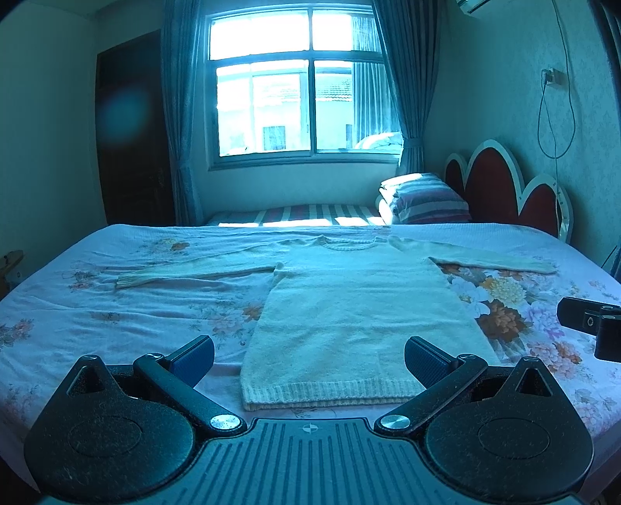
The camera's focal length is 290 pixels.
- Which of the surface at 540,281 and the surface at 255,69 is at the greater distance from the camera?
- the surface at 255,69
- Which of the surface at 403,372 and the surface at 505,145 is at the greater distance from the camera?
- the surface at 505,145
- how far away is the surface at 409,151 from the camera in this shot
- ~7.0ft
- In this picture, how far from the camera is the surface at 342,131?
- ~7.4ft
- What's the camera's distance to the surface at 368,200?
- ~7.9ft
- Estimate the real-world distance between the surface at 255,69 and the surface at 505,145.
- ~6.6ft
